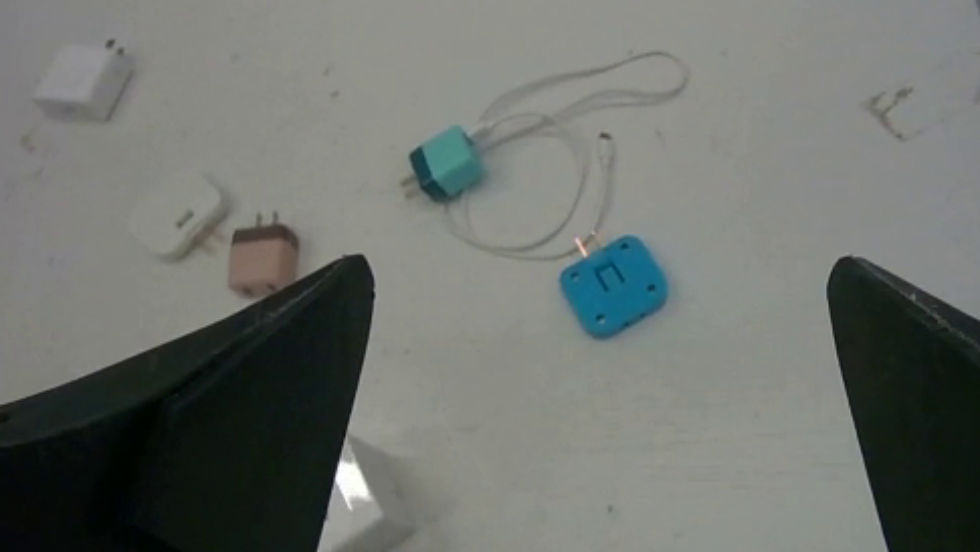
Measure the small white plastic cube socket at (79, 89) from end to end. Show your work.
Actual size ~ 6.5 cm
Edges: (65, 118), (102, 48)
Apparent size = sqrt((102 - 65)**2 + (118 - 48)**2) = 79 px
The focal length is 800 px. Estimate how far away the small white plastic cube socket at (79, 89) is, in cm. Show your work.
Depth = focal length * actual size / apparent size = 800 * 6.5 / 79 = 65.8 cm
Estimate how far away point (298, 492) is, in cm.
11.5
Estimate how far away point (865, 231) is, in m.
0.557
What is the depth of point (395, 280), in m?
0.571
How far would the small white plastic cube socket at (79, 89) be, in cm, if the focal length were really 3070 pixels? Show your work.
Depth = focal length * actual size / apparent size = 3070 * 6.5 / 79 = 252.6 cm
